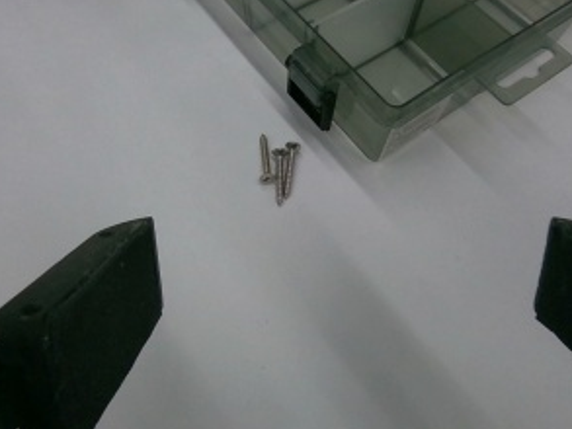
Could you work out the distance between the surface at 170,285 and the surface at 352,248?
0.071m.
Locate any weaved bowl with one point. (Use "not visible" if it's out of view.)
not visible
